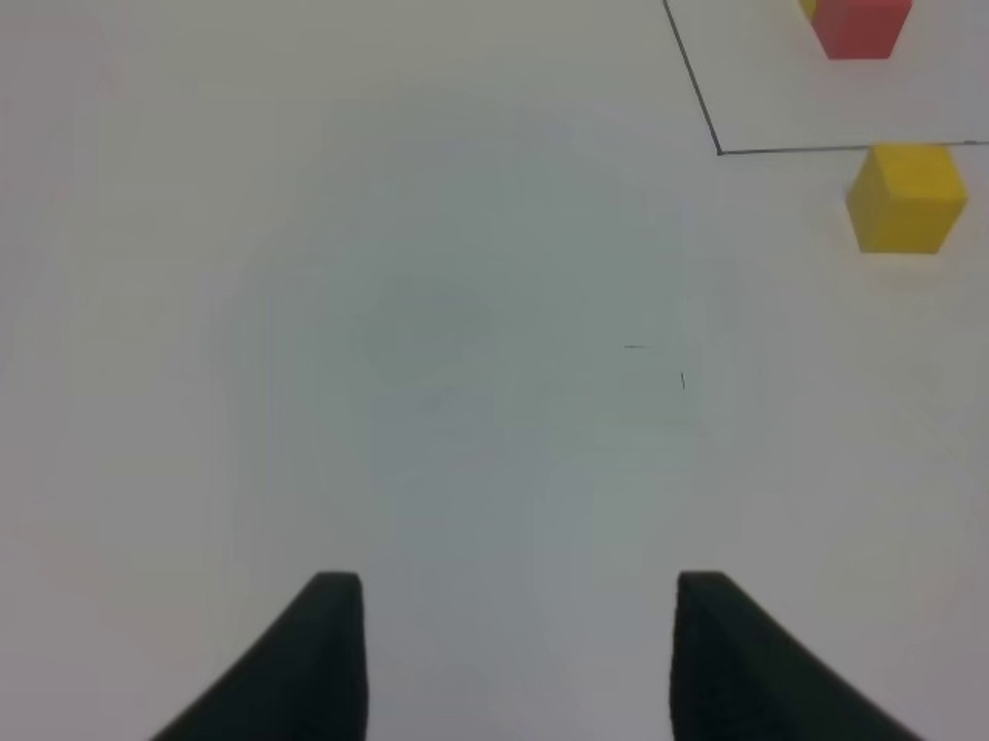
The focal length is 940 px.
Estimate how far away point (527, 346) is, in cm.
36.6
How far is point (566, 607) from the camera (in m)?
0.295
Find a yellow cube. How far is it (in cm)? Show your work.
Pixel: (906, 195)
Edges: (847, 199), (966, 199)
Size in pixels = 966 − 847 = 119 px
Physical size ≈ 5.0 cm
Distance = focal length × physical size / size in pixels = 940 × 5.0 / 119 = 39.5 cm
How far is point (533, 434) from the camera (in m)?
0.339
